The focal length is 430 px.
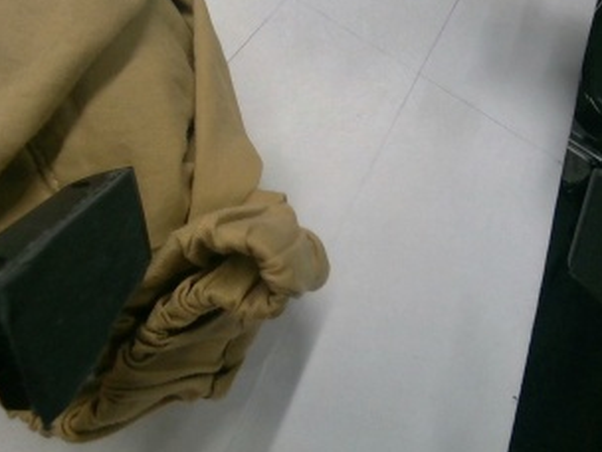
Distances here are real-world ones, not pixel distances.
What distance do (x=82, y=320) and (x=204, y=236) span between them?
3.6 cm

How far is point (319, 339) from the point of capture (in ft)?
0.594

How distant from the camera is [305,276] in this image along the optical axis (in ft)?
0.399

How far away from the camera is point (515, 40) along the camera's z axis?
29.8 centimetres

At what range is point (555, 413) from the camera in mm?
189

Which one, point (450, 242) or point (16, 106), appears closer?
point (16, 106)

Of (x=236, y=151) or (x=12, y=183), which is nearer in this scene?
(x=12, y=183)

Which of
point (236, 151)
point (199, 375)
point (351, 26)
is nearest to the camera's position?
point (199, 375)

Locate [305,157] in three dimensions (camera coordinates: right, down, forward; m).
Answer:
(0.003, -0.034, 0.216)

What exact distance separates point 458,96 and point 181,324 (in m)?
0.227

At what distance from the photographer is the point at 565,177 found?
0.840ft

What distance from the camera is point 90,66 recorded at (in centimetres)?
12.0

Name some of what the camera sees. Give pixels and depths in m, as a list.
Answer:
- cloth (62,96): 0.115 m

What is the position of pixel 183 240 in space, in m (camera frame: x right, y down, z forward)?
(-0.026, 0.003, 0.098)

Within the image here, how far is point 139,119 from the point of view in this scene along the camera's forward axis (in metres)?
0.123

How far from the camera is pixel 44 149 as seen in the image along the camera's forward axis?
0.116 metres

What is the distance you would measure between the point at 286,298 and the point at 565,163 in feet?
0.782

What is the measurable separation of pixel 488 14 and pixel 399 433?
0.287 meters
